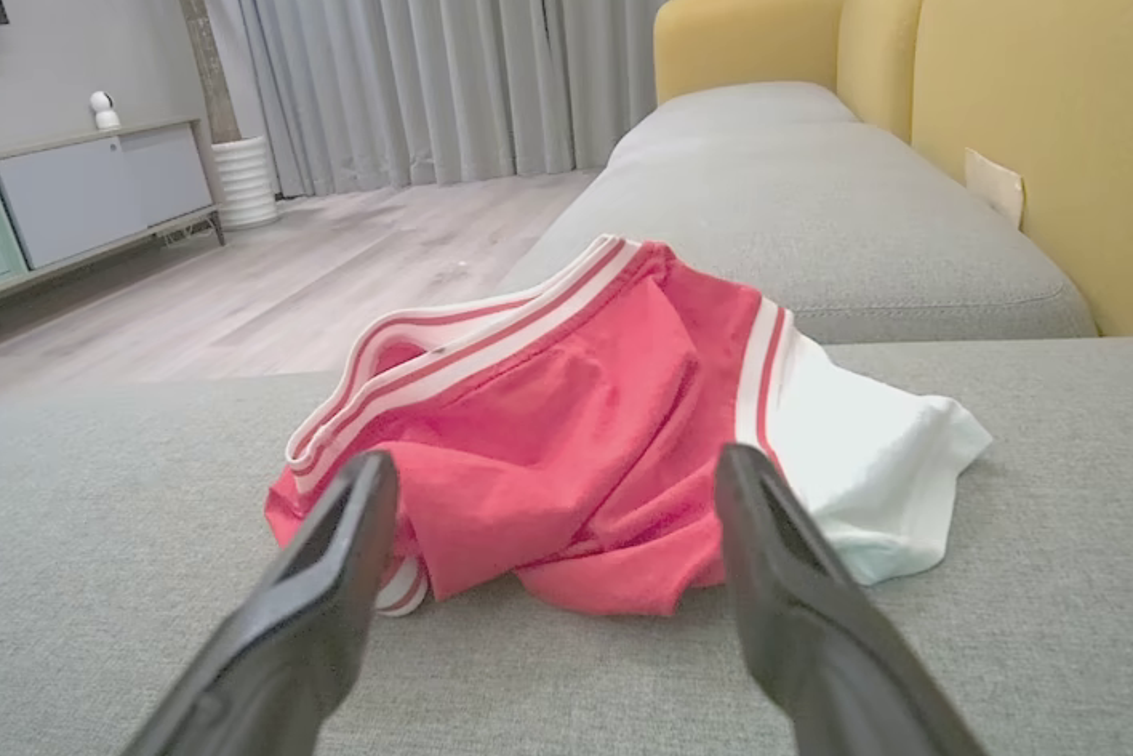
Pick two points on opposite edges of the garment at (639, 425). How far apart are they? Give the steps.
Physical span: about 26.9 cm
Opposite edges: (303, 425), (978, 425)
Apparent span = 978 - 303 = 675 px
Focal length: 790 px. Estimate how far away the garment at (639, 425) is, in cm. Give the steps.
Depth = focal length * physical span / apparent span = 790 * 26.9 / 675 = 31.5 cm
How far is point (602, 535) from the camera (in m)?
0.261
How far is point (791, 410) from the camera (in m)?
0.307
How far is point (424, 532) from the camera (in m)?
0.253
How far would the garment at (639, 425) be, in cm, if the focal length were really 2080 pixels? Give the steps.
Depth = focal length * physical span / apparent span = 2080 * 26.9 / 675 = 82.9 cm
